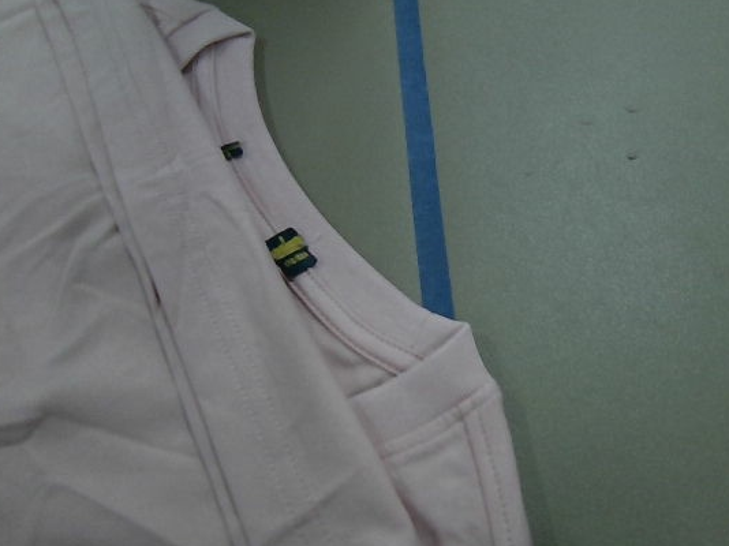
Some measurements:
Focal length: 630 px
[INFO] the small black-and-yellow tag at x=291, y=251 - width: 1.2 cm
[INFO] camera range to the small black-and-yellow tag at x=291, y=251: 21.3 cm
